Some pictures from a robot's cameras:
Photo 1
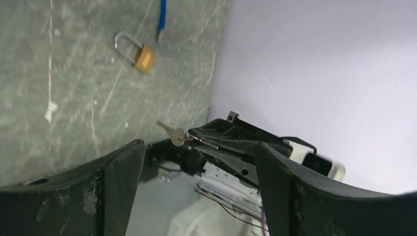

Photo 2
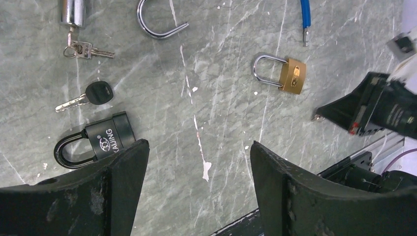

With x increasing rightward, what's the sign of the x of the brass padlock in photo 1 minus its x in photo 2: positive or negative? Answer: Negative
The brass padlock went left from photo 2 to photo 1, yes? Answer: Yes
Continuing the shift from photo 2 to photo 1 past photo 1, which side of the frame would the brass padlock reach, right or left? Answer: Left
